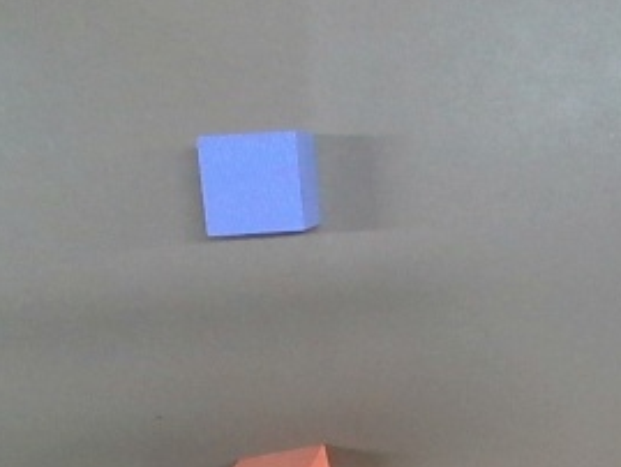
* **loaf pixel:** Not in frame
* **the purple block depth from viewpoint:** 553 millimetres
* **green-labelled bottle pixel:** Not found
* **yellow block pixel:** Yellow block not found
